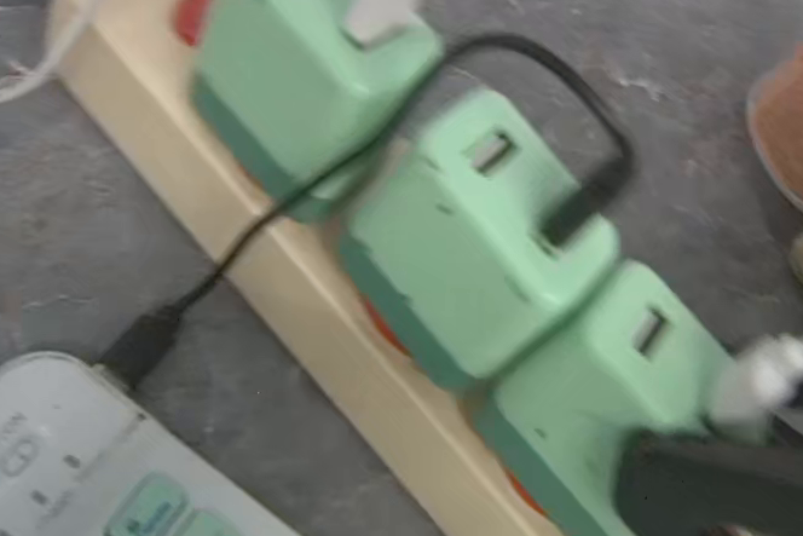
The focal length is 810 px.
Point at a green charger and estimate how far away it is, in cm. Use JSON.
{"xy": [616, 375], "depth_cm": 14.2}
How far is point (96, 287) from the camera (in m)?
0.185
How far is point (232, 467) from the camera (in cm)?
18.1
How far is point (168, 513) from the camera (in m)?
0.167
